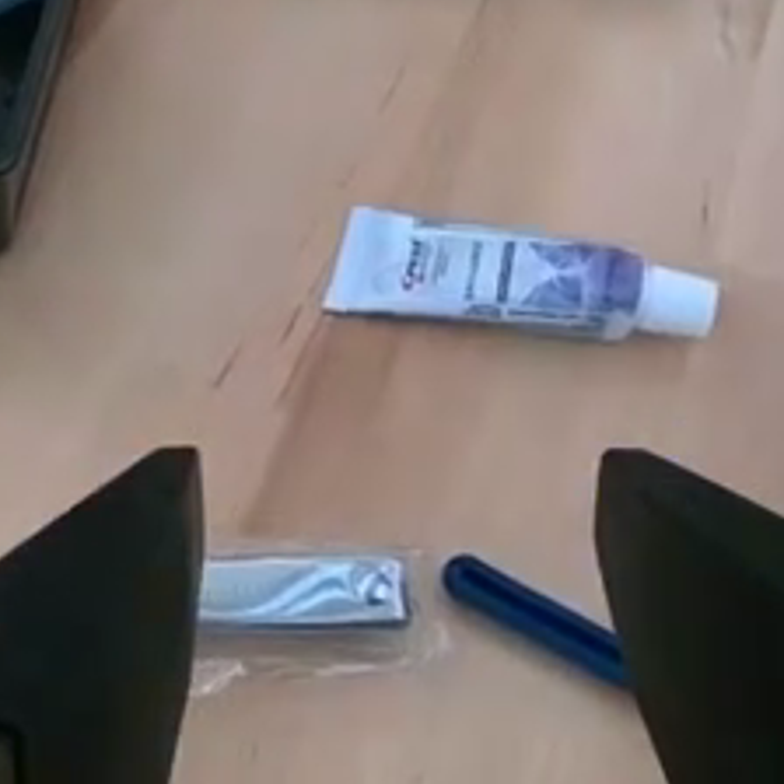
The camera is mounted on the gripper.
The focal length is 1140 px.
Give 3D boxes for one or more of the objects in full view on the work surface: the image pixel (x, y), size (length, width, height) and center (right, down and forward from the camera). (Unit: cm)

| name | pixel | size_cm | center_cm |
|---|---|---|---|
| white toothpaste tube | [390, 264] | [9.7, 3.0, 2.0] | [3.3, -2.7, 30.3] |

